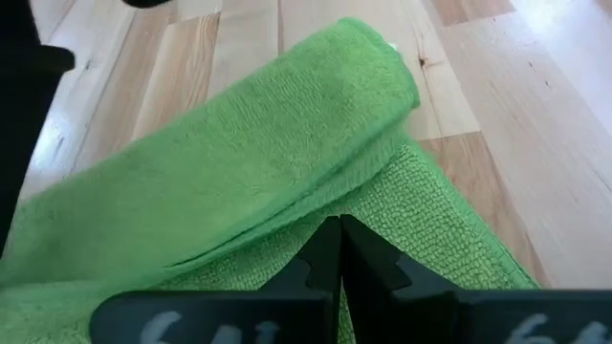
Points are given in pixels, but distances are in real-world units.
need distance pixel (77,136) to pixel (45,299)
Roughly 10.4 cm
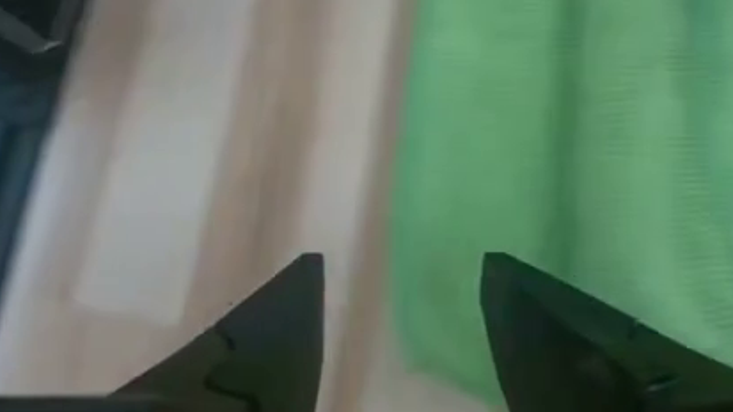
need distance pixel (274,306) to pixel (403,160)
Roughly 8.9 cm
